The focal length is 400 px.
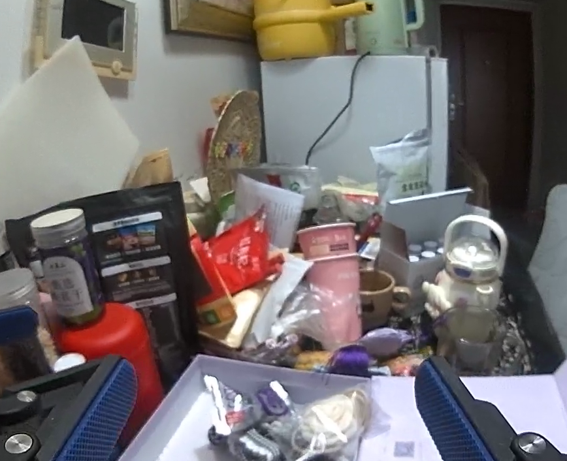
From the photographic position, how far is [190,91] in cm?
89.1

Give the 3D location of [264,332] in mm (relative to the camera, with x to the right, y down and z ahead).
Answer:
(-25, 135, 523)

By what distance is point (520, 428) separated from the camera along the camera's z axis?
1.015ft

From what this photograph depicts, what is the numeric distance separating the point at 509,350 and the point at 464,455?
42.2cm

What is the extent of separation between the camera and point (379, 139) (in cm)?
103.4

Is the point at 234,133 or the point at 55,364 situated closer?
the point at 55,364

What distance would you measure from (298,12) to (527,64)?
10.526 ft

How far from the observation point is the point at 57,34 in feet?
1.57

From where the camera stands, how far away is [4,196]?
43.6 cm

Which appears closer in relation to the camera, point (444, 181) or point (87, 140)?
point (87, 140)

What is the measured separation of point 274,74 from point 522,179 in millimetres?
3309

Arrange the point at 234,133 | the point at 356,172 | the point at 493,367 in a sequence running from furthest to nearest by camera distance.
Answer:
the point at 356,172 > the point at 234,133 > the point at 493,367

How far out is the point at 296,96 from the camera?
106.2 cm

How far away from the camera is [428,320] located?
0.63 meters

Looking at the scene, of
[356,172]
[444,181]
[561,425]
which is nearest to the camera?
[561,425]

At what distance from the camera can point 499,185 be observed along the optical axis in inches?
138.63

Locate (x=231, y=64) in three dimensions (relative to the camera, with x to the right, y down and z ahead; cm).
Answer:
(-14.5, -47.0, 106.7)

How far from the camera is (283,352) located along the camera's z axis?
481mm

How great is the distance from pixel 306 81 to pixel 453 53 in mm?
3012

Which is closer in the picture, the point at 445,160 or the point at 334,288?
the point at 334,288

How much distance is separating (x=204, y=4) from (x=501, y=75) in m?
3.38

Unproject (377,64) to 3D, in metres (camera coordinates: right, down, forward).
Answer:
(0.246, -0.432, 0.968)

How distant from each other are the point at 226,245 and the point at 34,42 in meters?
0.45
